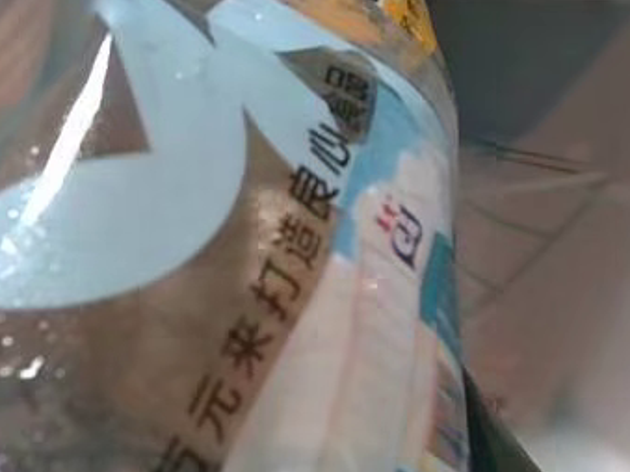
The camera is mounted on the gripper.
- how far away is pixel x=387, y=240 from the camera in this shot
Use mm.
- 65 mm.
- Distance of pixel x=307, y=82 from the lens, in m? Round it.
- 0.07 m.
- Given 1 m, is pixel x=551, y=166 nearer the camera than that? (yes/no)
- Yes.
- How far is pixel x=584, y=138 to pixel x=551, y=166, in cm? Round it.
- 3 cm.
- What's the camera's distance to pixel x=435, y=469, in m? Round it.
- 0.06 m.
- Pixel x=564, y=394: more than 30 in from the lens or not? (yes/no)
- No.
